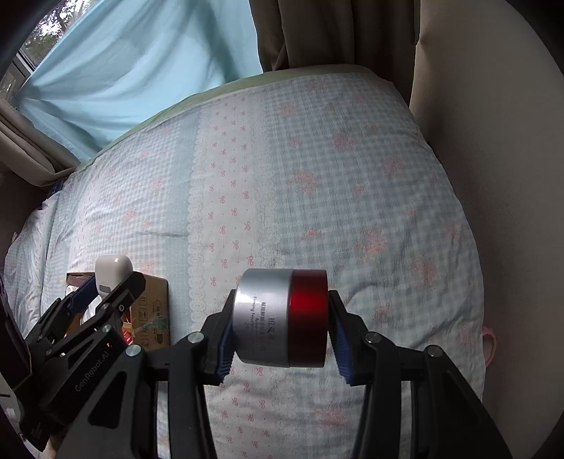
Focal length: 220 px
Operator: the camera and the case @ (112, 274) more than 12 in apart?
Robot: no
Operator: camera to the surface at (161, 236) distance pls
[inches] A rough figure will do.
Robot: 16 in
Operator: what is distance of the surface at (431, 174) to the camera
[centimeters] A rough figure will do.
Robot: 33 cm
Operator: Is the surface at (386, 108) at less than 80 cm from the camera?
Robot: yes
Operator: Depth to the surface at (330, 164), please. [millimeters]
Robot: 370 mm
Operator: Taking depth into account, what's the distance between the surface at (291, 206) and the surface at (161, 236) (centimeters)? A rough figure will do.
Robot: 28 cm
